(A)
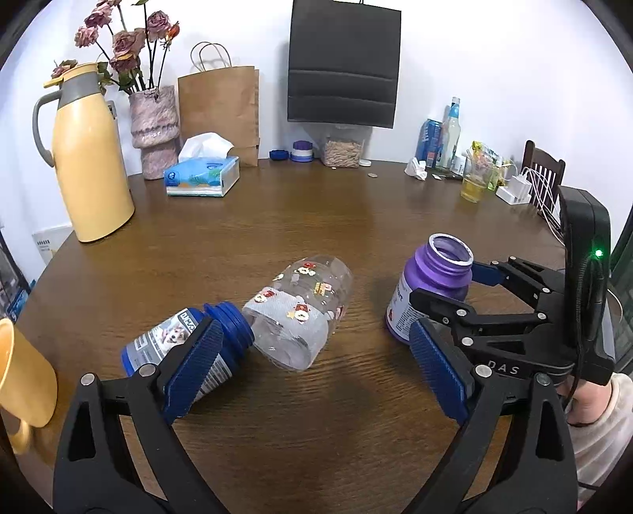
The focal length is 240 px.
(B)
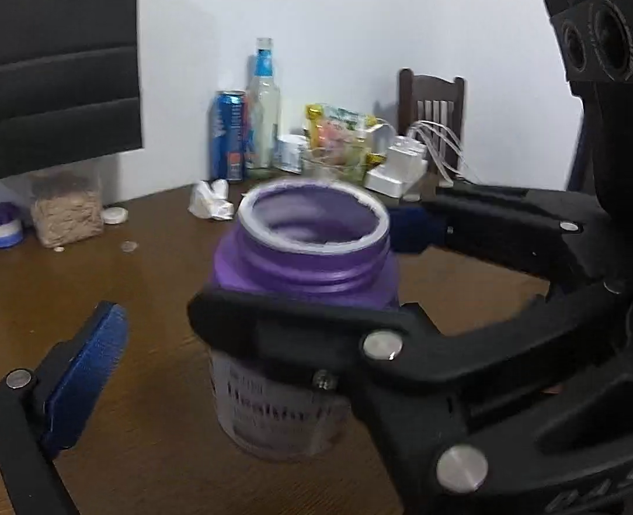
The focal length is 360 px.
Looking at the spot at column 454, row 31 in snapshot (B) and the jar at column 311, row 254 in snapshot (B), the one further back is the spot at column 454, row 31 in snapshot (B).
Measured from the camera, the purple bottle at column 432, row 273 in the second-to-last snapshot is 172 millimeters away.
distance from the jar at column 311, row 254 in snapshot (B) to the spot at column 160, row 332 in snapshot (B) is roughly 278 millimeters
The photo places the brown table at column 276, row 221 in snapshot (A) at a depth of 373 millimeters.
